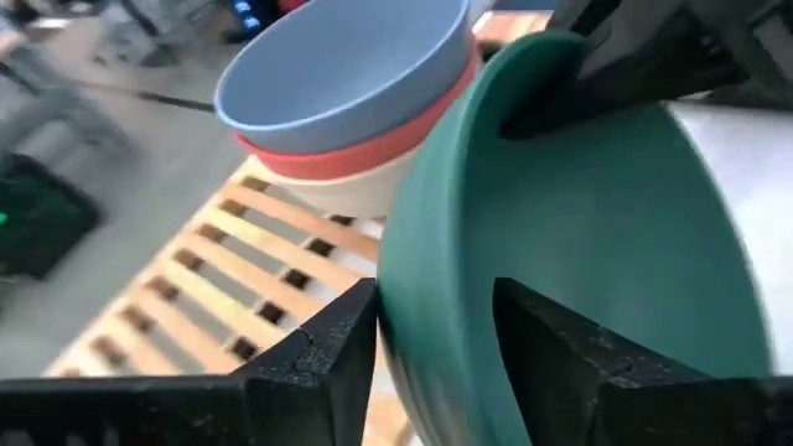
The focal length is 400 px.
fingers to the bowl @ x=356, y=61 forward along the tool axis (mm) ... 207
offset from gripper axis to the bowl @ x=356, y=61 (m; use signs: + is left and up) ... (0.042, 0.069)
